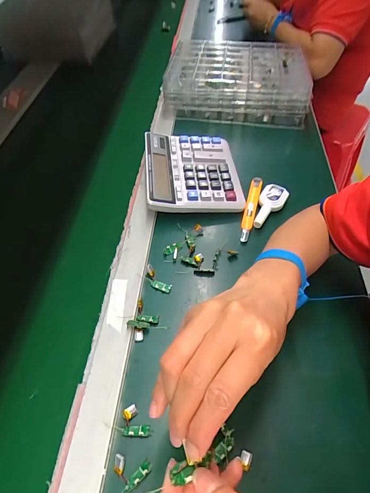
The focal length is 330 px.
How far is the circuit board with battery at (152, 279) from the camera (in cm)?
44.2
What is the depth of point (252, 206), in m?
0.522
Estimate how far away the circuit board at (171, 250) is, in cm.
47.6
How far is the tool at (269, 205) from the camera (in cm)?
51.5
